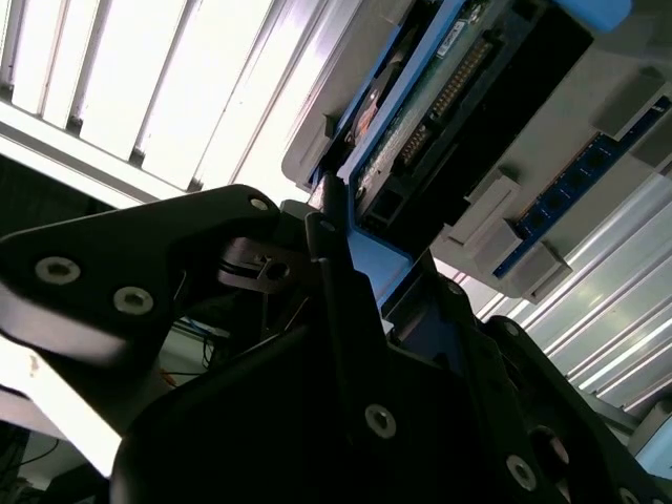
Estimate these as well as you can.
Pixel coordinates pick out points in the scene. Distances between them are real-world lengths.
how far pixel 565,319 from pixel 144,16
Roughly is fine.
Answer:
Looks like 14 in.
the depth at pixel 169,224? Roughly is fine.
Answer:
Its depth is about 3 in.
Depth of pixel 374,222 from the viewer? Roughly is fine.
Answer:
I'd estimate 5 in.
